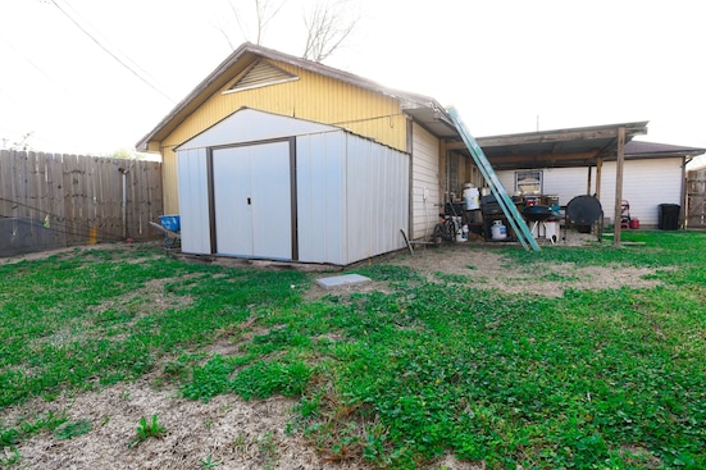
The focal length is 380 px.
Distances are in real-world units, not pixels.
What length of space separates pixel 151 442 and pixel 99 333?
187cm

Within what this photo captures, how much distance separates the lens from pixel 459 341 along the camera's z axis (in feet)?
8.65

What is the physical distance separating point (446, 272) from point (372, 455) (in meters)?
4.03

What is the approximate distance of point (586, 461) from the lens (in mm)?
1446

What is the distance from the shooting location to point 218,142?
652 centimetres

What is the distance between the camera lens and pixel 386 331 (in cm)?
290

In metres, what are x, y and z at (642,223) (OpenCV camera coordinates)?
(10.61, -0.42, 13.59)

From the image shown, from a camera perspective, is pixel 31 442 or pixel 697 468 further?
pixel 31 442

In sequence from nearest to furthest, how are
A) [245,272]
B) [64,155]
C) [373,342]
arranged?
[373,342] → [245,272] → [64,155]

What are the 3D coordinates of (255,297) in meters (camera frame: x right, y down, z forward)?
(-1.05, 0.68, 4.09)

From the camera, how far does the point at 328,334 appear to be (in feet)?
9.58

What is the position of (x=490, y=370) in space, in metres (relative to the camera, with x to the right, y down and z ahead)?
(0.80, 0.79, 2.18)

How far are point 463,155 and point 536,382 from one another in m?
10.8

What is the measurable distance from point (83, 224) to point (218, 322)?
24.6 feet

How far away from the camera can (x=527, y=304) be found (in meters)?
3.53

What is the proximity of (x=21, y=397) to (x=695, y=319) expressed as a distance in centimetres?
465

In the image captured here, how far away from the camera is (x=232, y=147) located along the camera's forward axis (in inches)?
252

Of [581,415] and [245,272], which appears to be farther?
[245,272]

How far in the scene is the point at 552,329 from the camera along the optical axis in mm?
2822

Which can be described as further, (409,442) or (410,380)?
(410,380)

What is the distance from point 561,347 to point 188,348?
2.60 meters

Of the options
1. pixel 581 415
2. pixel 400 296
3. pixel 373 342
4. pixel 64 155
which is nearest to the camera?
pixel 581 415

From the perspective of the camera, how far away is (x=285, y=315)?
3.39 meters
